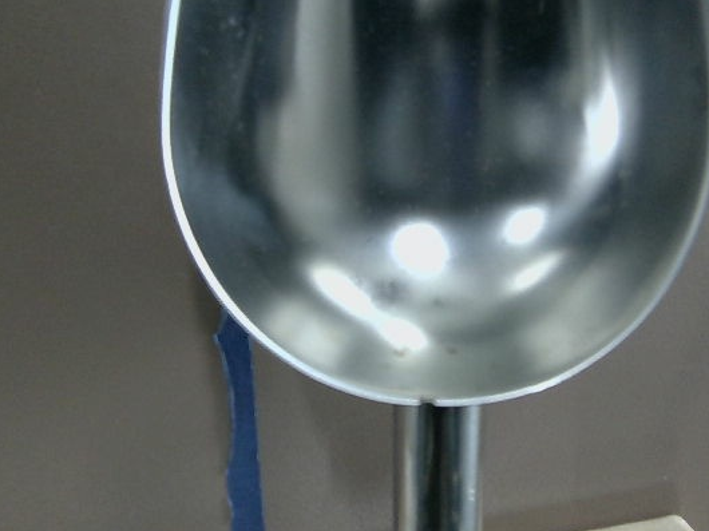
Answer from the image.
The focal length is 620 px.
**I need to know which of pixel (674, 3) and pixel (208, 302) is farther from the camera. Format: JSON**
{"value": "pixel (208, 302)"}

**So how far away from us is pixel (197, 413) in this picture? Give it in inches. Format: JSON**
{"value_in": 7.0}

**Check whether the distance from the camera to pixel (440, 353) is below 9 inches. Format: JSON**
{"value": true}

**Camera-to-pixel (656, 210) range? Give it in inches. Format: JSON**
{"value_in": 5.2}

